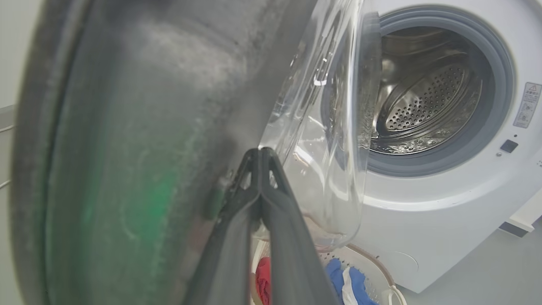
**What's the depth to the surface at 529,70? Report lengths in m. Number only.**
0.397

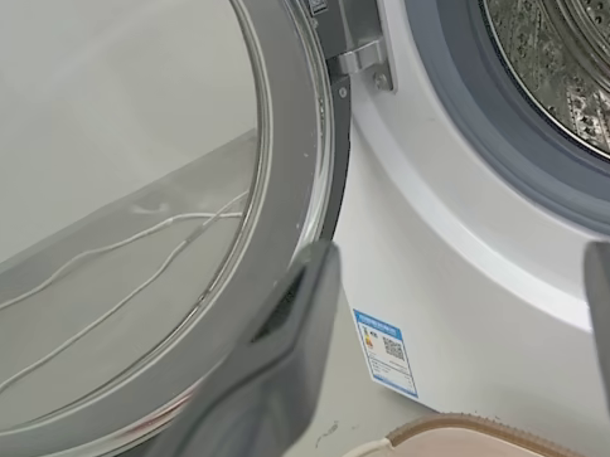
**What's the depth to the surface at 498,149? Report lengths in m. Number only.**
0.456

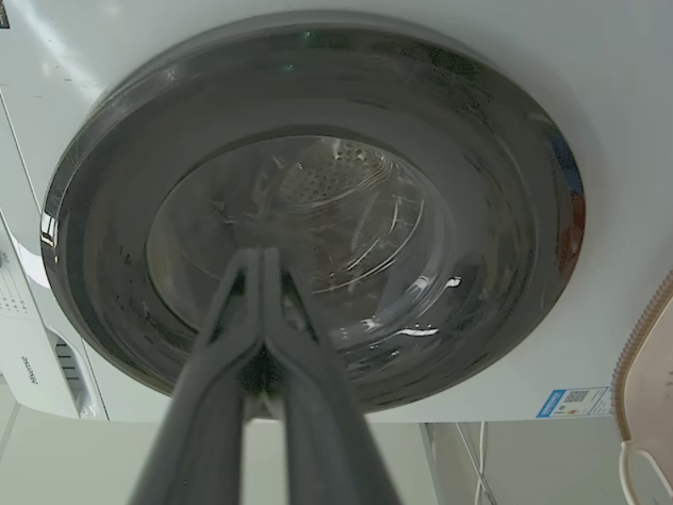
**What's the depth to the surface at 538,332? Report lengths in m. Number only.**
0.643

